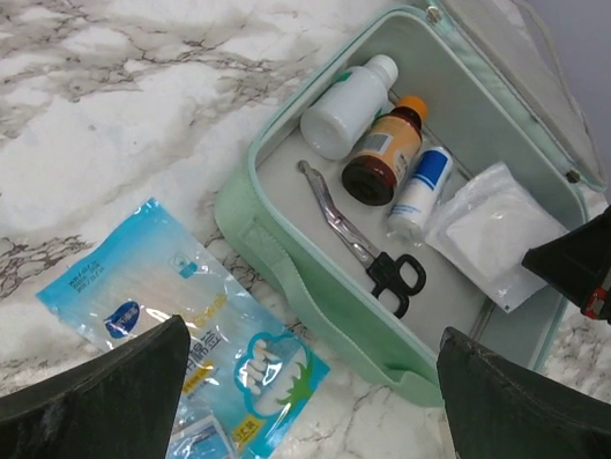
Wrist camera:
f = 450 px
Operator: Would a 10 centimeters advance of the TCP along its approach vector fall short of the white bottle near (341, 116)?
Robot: yes
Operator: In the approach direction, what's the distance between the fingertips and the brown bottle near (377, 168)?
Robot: The forward distance from the fingertips along the approach axis to the brown bottle near (377, 168) is 20.0 centimeters.
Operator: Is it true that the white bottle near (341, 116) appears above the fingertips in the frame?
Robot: Yes.
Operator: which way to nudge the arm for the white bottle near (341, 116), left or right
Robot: The side of the gripper that the white bottle near (341, 116) is on is the right.
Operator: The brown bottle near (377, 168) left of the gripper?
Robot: no
